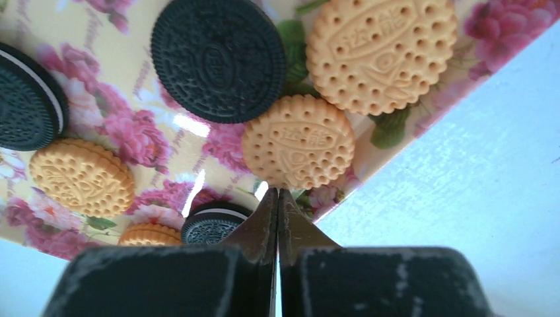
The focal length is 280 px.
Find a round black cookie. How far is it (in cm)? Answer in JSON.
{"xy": [218, 56], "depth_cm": 9.4}
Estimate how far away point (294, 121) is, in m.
0.112
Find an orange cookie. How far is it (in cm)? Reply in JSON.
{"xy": [382, 41], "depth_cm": 9.1}
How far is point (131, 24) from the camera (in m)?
0.101
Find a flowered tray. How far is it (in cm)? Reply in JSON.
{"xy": [84, 36], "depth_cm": 10.5}
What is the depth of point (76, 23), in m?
0.102
